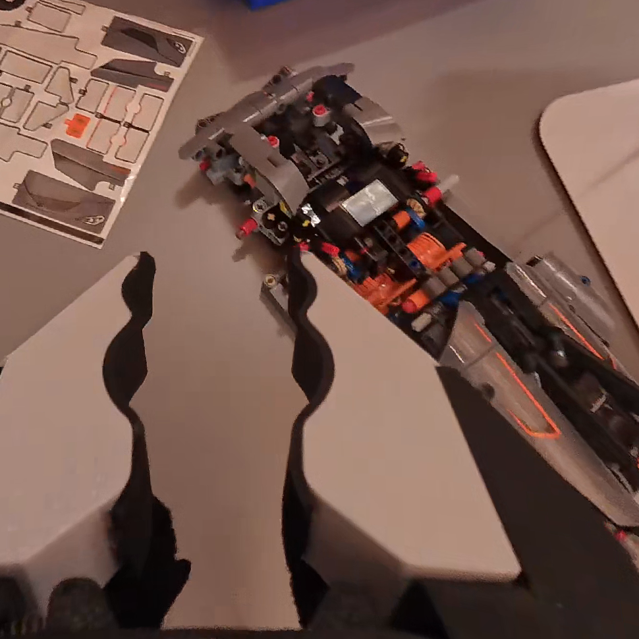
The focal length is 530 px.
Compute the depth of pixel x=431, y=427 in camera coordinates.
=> 86 mm.
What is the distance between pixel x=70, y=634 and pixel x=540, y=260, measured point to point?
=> 266 mm.
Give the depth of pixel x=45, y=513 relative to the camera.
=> 63 mm.
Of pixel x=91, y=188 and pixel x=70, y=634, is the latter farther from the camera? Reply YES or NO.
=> NO.
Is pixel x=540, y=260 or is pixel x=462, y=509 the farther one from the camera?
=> Pixel x=540, y=260.
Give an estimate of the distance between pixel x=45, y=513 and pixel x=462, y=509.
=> 54 mm.
